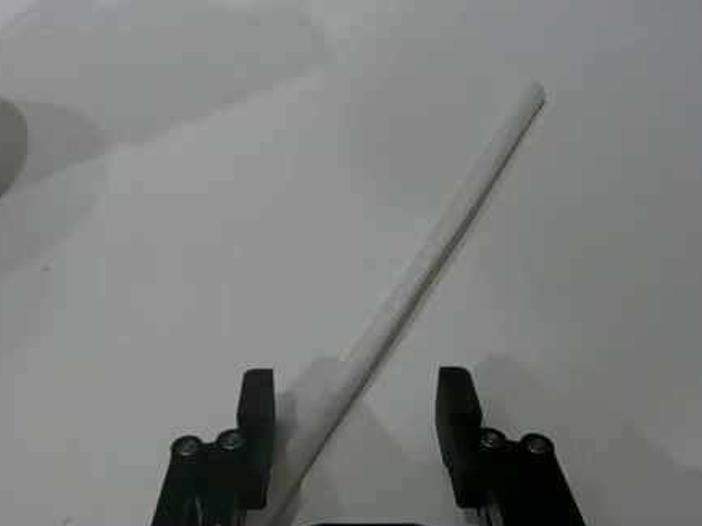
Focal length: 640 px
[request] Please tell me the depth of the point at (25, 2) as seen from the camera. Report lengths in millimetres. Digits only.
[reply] 312
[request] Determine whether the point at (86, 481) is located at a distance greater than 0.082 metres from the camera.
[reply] Yes
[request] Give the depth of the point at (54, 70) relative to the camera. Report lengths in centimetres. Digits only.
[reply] 27.8
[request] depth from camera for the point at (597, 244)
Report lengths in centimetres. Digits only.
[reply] 22.3
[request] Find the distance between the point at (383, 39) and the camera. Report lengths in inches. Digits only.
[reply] 11.3
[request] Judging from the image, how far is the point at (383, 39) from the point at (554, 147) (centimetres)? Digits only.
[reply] 9.4
